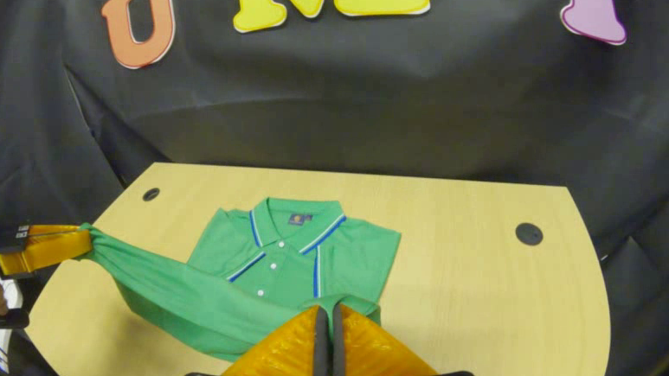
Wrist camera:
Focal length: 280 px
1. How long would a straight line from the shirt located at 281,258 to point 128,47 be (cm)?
69.9 centimetres
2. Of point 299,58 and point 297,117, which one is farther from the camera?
point 297,117
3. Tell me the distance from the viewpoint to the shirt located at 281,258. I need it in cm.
43.2 centimetres
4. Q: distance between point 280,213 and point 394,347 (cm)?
44.5 centimetres
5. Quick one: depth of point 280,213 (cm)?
52.1 centimetres
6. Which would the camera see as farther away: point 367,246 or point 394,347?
point 367,246
